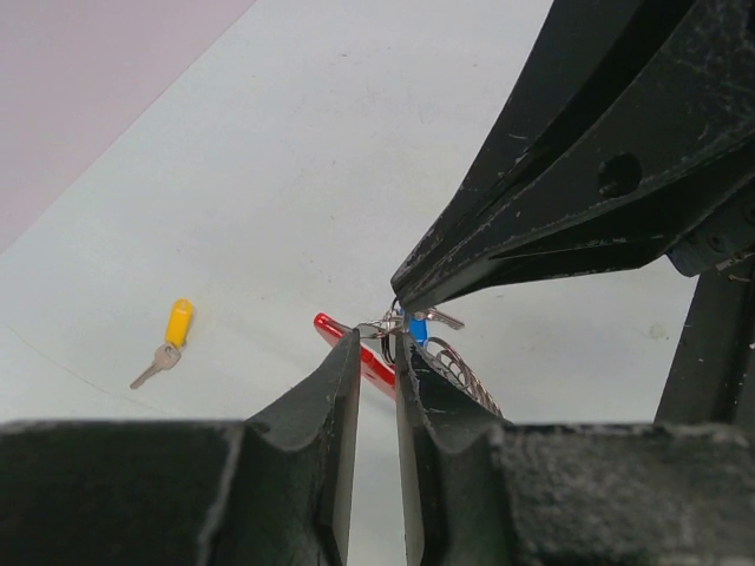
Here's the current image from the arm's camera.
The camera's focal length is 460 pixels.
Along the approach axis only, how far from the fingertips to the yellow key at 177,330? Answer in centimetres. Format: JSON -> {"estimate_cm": 16.2}
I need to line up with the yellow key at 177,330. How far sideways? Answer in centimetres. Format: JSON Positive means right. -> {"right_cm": -19.0}
